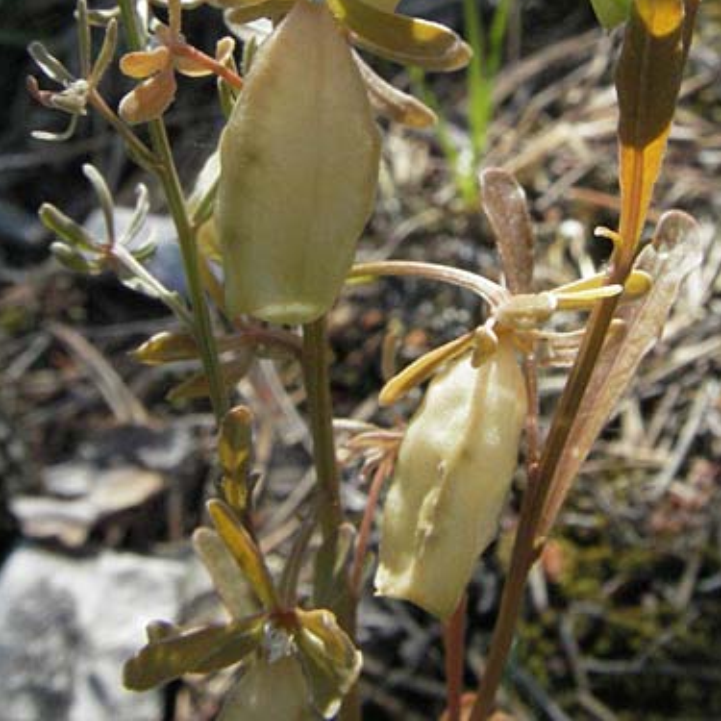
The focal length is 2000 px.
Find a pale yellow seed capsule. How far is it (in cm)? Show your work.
Pixel: (297, 172)
Opposite edges: (277, 322), (316, 2)
Size in the image = √((316 − 277)² + (322 − 2)²) = 322 px
Actual size ≈ 1.4 cm
Depth = focal length × actual size ÷ size in the image = 2000 × 1.4 ÷ 322 = 8.7 cm
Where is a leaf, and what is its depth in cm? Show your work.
Pixel: (627, 350)
Opposite edges: (539, 535), (689, 220)
Size in the image = √((689 − 539)² + (535 − 220)²) = 349 px
Actual size ≈ 1.9 cm
Depth = focal length × actual size ÷ size in the image = 2000 × 1.9 ÷ 349 = 10.9 cm
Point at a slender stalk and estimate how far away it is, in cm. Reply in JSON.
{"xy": [156, 127], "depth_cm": 10.2}
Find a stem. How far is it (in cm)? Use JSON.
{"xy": [595, 323], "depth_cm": 10.1}
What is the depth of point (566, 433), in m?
0.105
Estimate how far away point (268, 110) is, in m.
0.088
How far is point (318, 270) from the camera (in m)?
0.088
